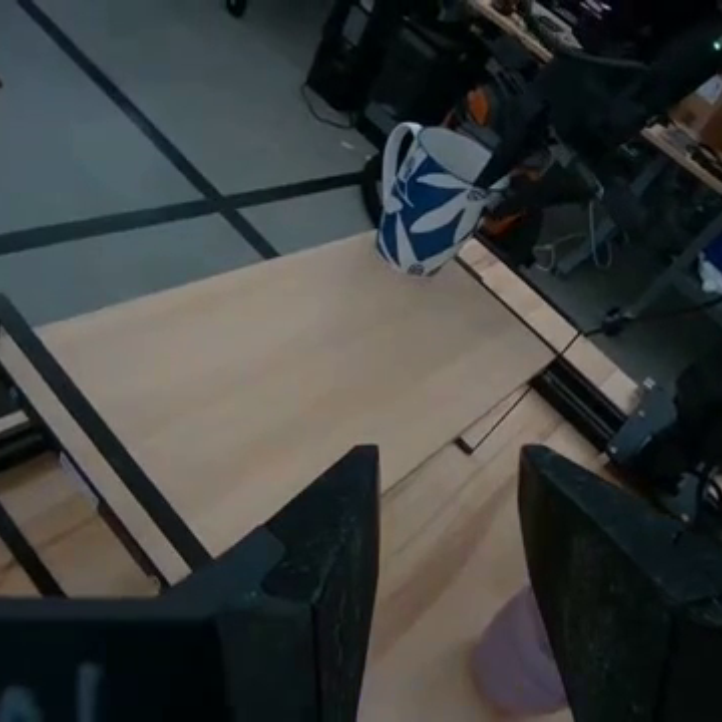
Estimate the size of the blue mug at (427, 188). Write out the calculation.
True size ≈ 12.1 cm
Edges: (381, 255), (463, 137)
Size in pixels = √((463 − 381)² + (255 − 137)²) = 144 px
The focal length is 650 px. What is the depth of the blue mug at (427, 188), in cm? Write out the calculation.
Depth = focal length × true size / size in pixels = 650 × 12.1 / 144 = 54.6 cm
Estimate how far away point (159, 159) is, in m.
2.21
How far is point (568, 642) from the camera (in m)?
0.09
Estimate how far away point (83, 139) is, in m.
2.10
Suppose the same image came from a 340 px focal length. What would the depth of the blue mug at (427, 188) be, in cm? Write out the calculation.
Depth = focal length × true size / size in pixels = 340 × 12.1 / 144 = 28.6 cm
